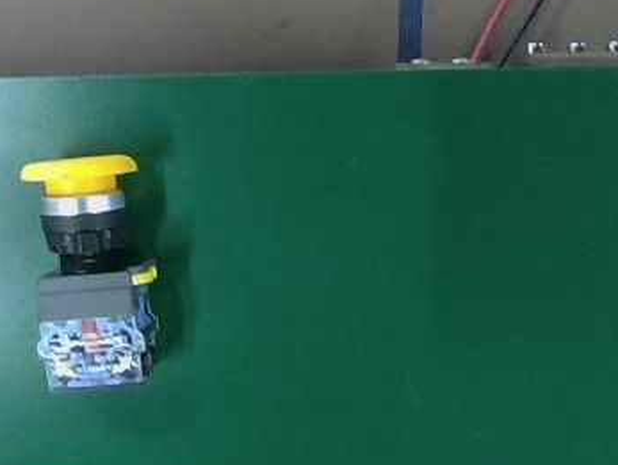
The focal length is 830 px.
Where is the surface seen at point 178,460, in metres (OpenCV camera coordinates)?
(-0.048, 0.085, 0.302)

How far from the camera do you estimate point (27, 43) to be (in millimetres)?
366

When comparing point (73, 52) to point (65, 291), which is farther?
point (73, 52)

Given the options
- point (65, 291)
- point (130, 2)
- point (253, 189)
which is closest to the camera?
point (65, 291)

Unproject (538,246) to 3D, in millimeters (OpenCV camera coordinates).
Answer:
(83, 5, 305)

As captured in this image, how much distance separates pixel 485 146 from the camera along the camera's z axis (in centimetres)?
30.3

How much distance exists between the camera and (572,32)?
370 millimetres

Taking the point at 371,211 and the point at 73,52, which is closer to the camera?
the point at 371,211

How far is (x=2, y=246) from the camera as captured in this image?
30.2 cm

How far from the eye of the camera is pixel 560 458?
30.4 centimetres

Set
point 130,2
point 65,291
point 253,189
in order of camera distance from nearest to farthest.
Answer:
1. point 65,291
2. point 253,189
3. point 130,2

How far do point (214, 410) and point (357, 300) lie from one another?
0.067 metres

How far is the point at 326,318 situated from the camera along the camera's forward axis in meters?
0.304

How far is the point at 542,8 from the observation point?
36.9 cm

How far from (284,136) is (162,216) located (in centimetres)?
5.3

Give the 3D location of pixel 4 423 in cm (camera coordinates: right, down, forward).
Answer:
(-11.5, 7.2, 30.2)

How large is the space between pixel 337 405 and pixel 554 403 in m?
0.079

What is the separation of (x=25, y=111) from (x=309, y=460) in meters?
0.165

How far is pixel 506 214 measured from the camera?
30.5 cm

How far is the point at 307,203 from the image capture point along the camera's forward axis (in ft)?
0.995

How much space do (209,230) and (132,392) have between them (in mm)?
67

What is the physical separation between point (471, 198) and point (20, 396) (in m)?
0.182

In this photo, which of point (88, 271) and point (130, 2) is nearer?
point (88, 271)
